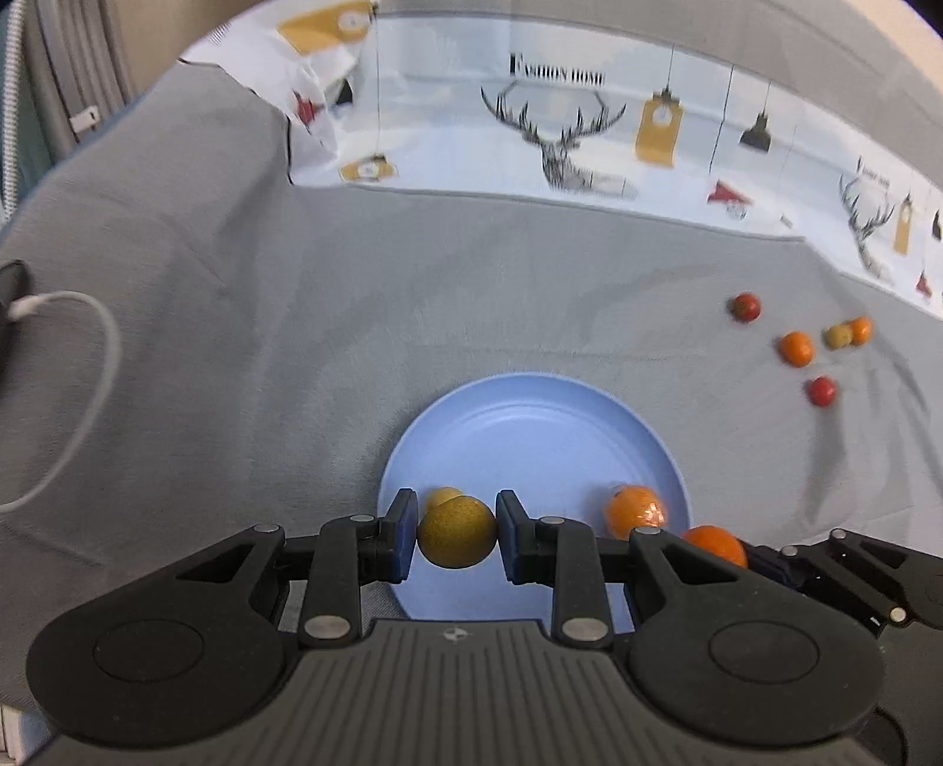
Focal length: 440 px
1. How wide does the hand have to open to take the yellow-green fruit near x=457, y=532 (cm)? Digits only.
2.5
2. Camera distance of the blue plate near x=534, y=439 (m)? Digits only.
0.283
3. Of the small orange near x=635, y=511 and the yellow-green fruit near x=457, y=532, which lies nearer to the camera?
yellow-green fruit
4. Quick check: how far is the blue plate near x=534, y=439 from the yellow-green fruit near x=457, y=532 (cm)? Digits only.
16.2
